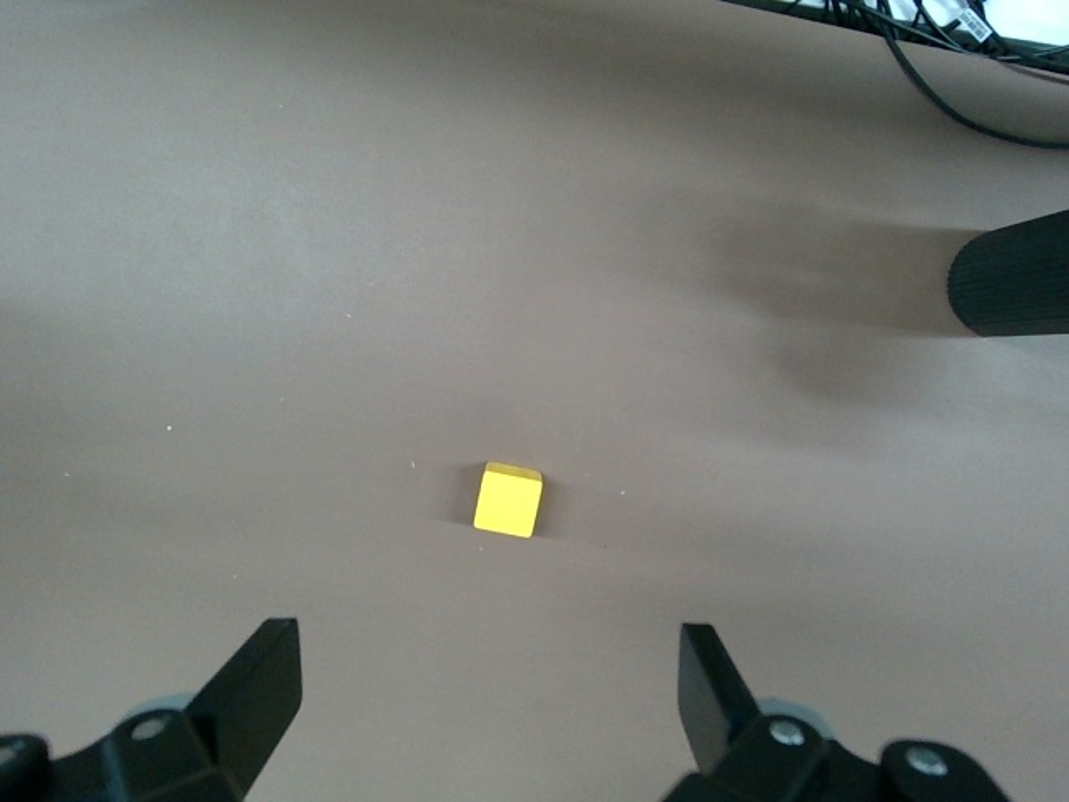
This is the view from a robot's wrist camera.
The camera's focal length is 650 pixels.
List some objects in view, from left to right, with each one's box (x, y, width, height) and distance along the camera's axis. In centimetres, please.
- yellow cube: [474, 463, 69, 75]; 53.9 cm
- black cylinder: [947, 211, 122, 125]; 47.8 cm

